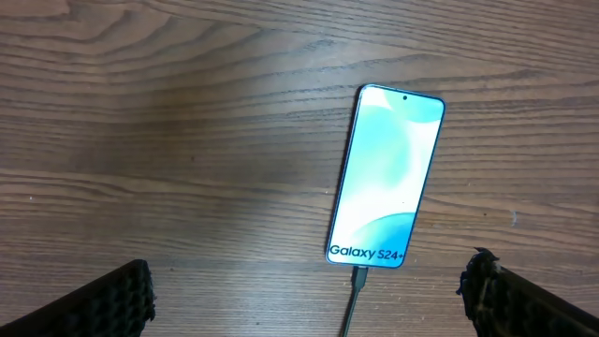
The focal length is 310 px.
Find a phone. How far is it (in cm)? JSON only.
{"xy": [398, 115], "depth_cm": 24.7}
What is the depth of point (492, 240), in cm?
30.0
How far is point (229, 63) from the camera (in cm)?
22.9
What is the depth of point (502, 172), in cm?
28.3
